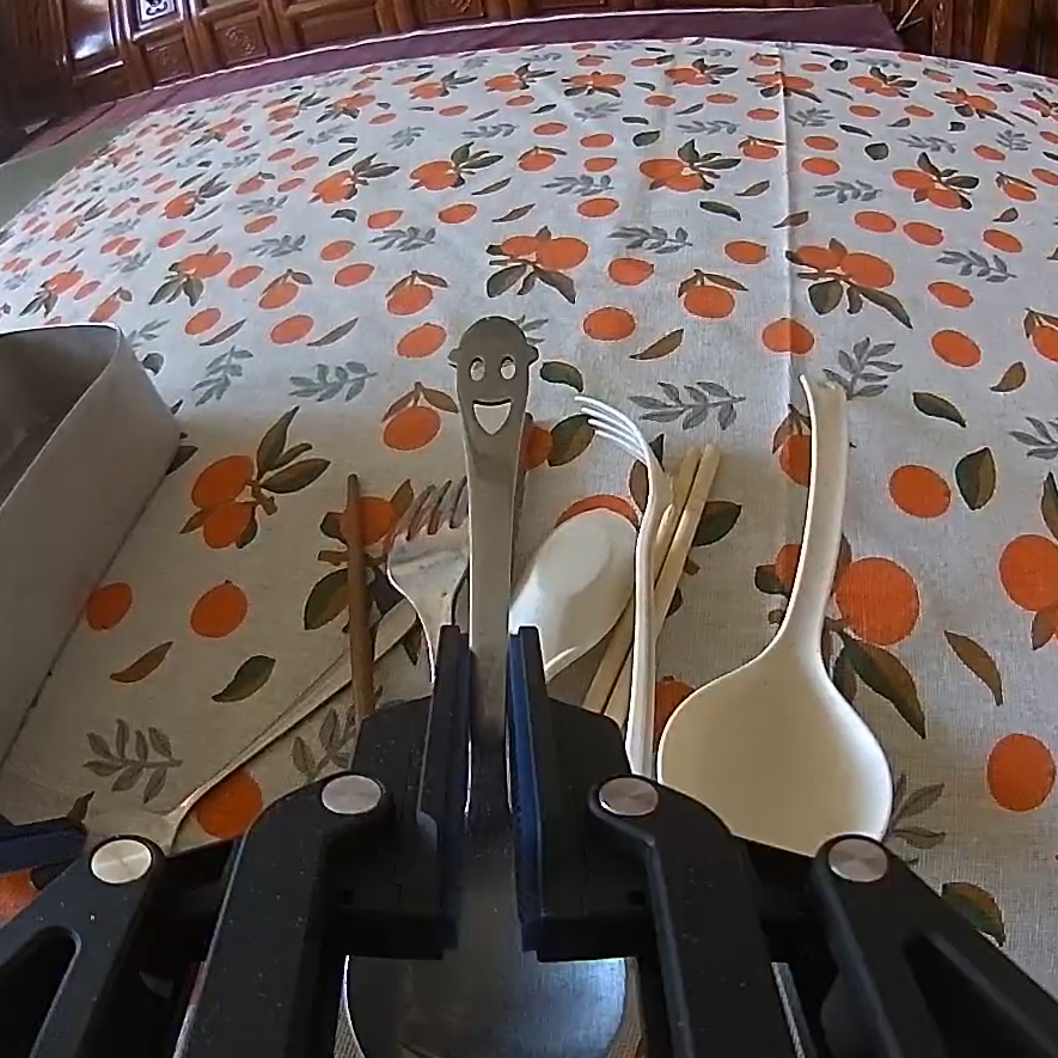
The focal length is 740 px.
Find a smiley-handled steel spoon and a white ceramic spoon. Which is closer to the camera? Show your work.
Smiley-handled steel spoon: at (481, 1037), depth ≈ 8.1 cm
White ceramic spoon: at (574, 589), depth ≈ 18.5 cm
Compare the depths: 8.1 < 18.5
Closer to the camera: smiley-handled steel spoon
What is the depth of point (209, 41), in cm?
131.4
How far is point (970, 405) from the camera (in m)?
0.217
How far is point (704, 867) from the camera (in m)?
0.065
